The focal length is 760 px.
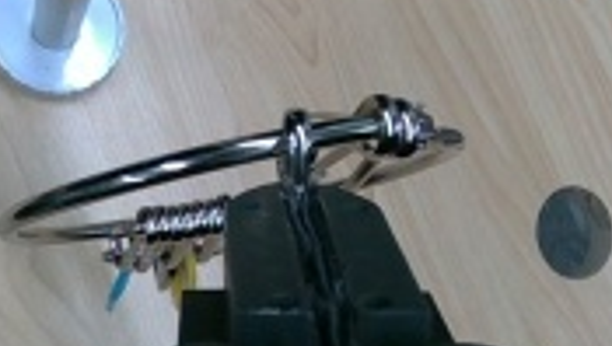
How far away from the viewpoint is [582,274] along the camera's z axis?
1.361 ft

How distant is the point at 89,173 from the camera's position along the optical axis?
32.2 cm

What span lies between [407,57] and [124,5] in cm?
14.2

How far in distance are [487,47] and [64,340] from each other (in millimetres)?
256

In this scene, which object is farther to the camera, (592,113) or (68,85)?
(592,113)

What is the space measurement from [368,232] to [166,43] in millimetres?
264

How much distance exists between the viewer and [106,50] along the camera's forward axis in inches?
12.61

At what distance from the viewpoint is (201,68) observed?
347 millimetres

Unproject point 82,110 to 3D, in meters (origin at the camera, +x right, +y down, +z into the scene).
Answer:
(-0.098, -0.027, 0.324)

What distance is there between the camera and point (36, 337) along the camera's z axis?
308 millimetres

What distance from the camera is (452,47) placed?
398 millimetres

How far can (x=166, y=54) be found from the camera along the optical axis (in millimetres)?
342

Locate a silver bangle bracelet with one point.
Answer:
[225,186]

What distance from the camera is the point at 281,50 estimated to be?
0.363 meters

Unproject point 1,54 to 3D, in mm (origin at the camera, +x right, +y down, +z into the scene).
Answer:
(-126, -49, 304)

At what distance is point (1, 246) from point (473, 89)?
0.243 meters
